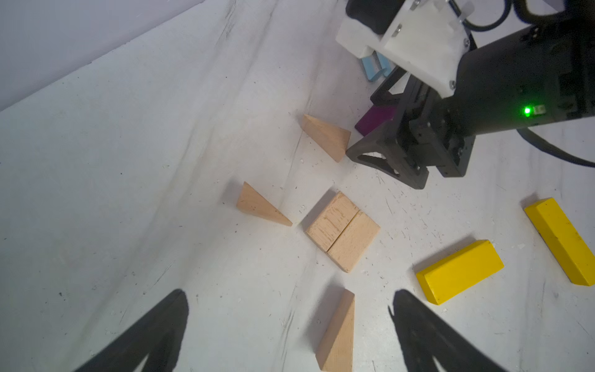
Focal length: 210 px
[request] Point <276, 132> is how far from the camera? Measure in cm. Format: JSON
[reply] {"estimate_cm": 26.6}
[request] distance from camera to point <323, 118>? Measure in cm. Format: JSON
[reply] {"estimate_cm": 27.6}
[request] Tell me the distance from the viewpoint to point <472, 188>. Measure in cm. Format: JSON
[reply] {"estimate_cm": 26.6}
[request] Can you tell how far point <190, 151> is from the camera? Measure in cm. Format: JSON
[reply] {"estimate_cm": 25.2}
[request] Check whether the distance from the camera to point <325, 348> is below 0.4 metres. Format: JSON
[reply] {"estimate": true}
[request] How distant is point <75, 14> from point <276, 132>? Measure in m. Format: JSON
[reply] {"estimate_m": 0.284}
